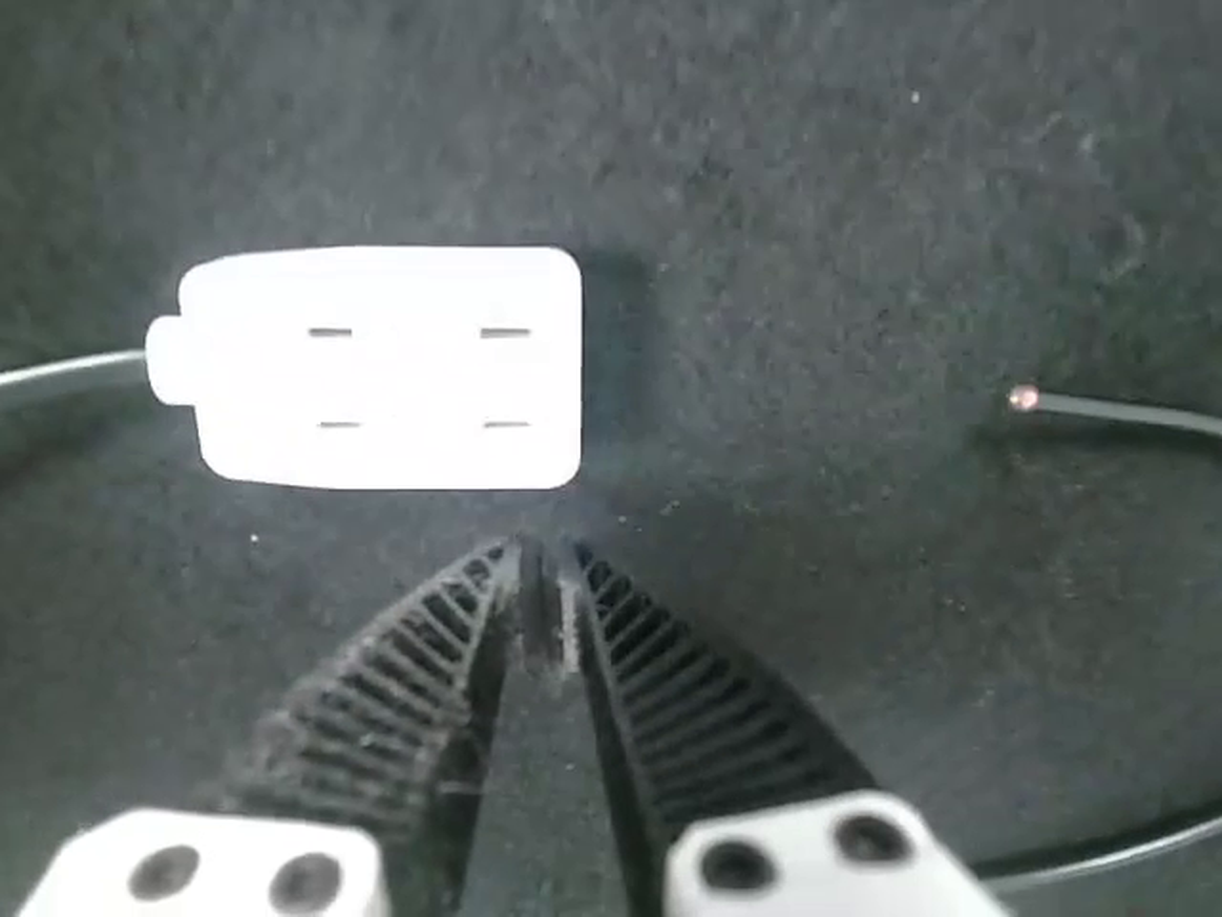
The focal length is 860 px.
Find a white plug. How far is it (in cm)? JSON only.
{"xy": [333, 367], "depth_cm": 11.2}
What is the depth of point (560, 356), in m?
0.114
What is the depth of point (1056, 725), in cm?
15.5
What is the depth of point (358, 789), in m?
0.084
